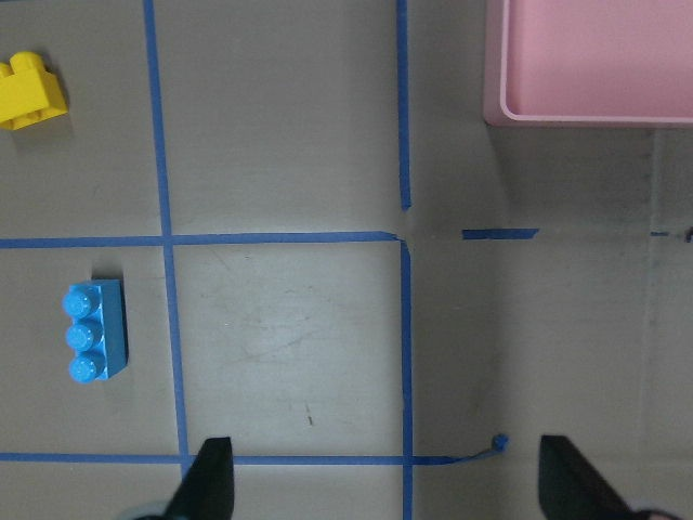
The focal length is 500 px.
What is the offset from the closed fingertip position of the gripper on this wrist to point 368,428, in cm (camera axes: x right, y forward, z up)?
(0.7, 36.7, -12.0)

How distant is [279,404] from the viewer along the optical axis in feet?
1.73

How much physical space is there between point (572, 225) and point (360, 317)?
22.7 cm

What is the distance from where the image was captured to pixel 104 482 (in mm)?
552

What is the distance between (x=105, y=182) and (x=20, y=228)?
0.346 feet

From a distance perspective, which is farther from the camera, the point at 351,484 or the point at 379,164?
the point at 351,484

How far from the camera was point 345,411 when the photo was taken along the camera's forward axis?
526mm

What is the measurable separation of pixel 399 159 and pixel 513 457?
1.087ft

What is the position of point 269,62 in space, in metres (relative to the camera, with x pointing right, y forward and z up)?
(-0.078, 0.478, 0.188)

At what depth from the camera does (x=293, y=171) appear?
1.616 ft

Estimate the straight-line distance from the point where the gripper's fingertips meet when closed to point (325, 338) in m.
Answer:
0.36

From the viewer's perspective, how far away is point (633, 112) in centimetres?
47.0

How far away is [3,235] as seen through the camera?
0.52 m

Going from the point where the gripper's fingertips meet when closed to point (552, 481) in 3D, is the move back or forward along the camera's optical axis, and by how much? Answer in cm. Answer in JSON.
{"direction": "back", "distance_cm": 2.5}

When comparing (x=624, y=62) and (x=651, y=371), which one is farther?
(x=651, y=371)

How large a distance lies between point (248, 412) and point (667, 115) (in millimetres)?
508

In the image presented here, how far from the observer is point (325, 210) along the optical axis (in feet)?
1.63

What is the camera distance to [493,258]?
49.6cm

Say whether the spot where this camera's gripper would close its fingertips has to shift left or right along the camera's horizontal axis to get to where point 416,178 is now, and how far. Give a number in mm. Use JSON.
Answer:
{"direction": "right", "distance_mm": 52}

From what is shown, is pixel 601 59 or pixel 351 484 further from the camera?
pixel 351 484

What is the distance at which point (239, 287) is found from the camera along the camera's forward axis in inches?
20.17

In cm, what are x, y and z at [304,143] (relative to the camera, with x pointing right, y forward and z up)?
(-4.5, 48.8, 11.3)

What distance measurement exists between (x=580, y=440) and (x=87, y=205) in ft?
1.84

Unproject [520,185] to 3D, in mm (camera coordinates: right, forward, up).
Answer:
(163, 484, 71)

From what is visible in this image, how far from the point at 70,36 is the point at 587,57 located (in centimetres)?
49.4
